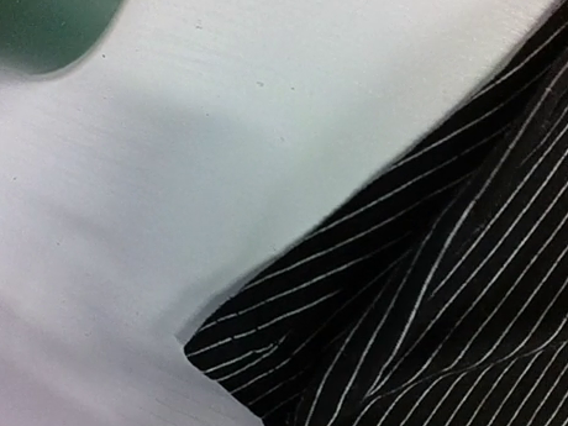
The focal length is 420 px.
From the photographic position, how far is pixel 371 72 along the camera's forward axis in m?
0.10

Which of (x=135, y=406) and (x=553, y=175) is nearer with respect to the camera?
(x=553, y=175)

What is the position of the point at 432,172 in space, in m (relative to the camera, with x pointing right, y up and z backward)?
(0.034, 0.009, -0.092)

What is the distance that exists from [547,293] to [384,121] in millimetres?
57

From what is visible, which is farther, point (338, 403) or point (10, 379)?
point (10, 379)

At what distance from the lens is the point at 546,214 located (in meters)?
0.09

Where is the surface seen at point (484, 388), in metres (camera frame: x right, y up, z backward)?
(0.050, -0.044, -0.090)

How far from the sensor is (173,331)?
107 mm

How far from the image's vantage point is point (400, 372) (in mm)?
91

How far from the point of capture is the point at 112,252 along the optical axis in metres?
0.11

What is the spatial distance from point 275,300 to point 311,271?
0.036 ft

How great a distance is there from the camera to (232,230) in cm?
10.3

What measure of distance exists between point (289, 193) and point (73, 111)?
6.8cm

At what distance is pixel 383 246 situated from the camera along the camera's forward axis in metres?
0.09

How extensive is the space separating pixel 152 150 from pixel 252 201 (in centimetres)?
3.0

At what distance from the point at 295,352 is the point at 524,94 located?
0.08 m

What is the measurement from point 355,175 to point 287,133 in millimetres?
19

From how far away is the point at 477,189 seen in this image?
0.289 feet

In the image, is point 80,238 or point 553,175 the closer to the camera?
point 553,175

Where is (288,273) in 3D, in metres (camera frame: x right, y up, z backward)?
(0.001, -0.014, -0.098)

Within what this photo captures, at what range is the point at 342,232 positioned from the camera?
0.10 metres
